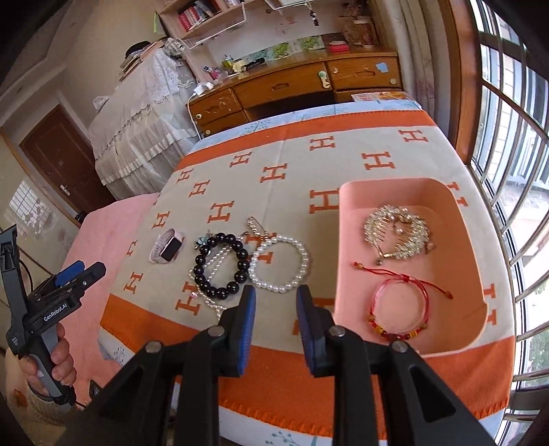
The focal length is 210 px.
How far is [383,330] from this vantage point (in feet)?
0.500

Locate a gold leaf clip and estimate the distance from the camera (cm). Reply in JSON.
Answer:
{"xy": [256, 225], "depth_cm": 29.0}

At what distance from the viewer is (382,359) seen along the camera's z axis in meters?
0.062

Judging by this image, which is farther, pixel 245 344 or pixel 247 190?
pixel 247 190

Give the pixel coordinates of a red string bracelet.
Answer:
(398,335)

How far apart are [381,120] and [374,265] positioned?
0.317m

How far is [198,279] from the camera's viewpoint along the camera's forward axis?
0.258 m

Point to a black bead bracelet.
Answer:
(242, 264)

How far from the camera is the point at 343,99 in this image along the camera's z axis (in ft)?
2.631

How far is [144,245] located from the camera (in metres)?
0.382

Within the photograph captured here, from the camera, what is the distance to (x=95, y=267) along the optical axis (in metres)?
0.176

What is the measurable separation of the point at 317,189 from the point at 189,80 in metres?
1.396

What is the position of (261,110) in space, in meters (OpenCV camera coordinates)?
(-0.075, -0.692, 1.009)

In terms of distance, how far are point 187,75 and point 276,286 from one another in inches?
59.19

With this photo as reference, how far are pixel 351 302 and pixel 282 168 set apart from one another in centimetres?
24.8

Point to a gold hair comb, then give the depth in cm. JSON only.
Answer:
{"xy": [376, 228], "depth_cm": 20.9}

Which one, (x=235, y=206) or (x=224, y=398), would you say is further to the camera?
(x=235, y=206)

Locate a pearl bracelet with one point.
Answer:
(304,256)

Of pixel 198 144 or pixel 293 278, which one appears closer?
pixel 293 278

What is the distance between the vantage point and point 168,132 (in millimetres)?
1081

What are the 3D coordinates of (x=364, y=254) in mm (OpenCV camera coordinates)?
(94, 18, 205)

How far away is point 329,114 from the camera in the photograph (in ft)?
1.371

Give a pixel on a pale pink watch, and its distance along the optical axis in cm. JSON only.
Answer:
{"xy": [166, 249], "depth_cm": 31.0}
